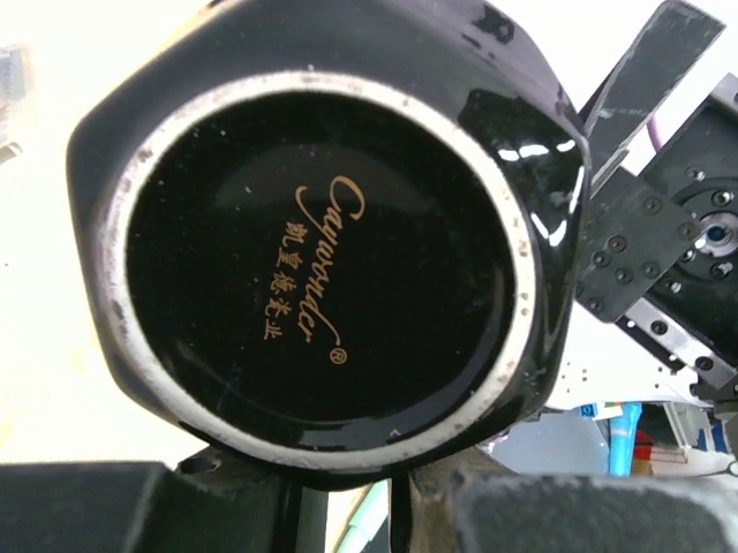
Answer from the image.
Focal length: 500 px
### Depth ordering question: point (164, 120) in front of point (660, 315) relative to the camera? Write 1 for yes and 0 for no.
1

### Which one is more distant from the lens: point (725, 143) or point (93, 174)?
Probably point (725, 143).

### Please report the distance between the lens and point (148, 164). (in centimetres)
It's about 6.4 cm away.

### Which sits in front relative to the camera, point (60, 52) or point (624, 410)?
Point (60, 52) is closer.

